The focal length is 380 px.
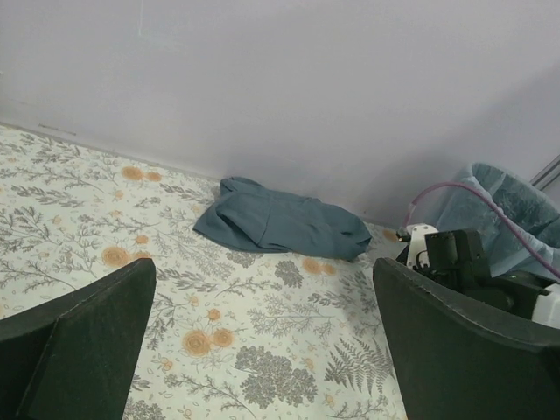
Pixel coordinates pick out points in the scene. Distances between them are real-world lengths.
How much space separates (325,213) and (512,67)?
45.7cm

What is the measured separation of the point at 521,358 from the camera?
64 millimetres

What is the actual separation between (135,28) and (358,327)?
62.9cm

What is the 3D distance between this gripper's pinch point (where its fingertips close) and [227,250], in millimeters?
533

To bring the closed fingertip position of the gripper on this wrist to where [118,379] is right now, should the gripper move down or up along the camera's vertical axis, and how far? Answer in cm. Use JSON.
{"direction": "down", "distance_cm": 3.0}

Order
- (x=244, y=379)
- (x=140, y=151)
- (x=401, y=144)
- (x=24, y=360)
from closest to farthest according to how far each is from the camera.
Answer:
(x=24, y=360), (x=244, y=379), (x=140, y=151), (x=401, y=144)

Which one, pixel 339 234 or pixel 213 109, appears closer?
pixel 213 109

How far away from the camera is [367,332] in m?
0.676

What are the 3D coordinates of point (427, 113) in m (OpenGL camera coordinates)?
(0.301, 0.198, -0.774)

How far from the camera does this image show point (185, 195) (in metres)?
0.726

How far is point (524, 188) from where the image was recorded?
0.757m

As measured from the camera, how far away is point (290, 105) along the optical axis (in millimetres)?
723

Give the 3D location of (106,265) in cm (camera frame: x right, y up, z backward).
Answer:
(-25.7, -8.2, -54.9)

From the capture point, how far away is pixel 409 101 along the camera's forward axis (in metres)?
0.749

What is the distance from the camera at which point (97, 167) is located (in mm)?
680

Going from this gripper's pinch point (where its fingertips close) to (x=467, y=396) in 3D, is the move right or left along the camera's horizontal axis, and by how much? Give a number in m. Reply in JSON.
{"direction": "right", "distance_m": 0.046}

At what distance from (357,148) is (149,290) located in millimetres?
728

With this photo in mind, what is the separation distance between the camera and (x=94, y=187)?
64.3cm

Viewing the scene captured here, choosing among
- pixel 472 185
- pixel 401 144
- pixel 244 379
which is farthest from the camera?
pixel 401 144

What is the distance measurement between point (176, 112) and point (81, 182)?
0.210 m

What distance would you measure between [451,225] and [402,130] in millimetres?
227

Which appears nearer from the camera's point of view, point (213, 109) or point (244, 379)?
point (244, 379)

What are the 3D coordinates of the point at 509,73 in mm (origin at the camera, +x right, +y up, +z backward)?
(444, 265, -732)

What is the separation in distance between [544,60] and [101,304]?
891mm

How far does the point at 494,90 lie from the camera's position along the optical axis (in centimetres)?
75.7

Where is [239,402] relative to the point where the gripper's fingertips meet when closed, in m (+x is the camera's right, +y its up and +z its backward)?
(-0.049, -0.235, -0.342)

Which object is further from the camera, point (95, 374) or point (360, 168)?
point (360, 168)
